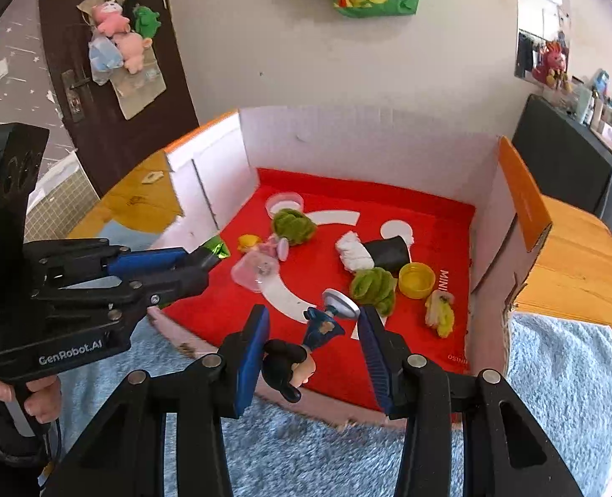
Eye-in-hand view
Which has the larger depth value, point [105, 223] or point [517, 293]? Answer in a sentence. That's point [105, 223].
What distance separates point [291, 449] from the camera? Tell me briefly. Somewhere near 0.130 m.
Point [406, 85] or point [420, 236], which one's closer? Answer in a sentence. It's point [420, 236].
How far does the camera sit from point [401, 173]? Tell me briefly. Estimated at 0.237 m.
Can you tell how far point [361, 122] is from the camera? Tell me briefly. 0.221 m from the camera.
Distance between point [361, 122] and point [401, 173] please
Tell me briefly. Somewhere around 0.064 m.
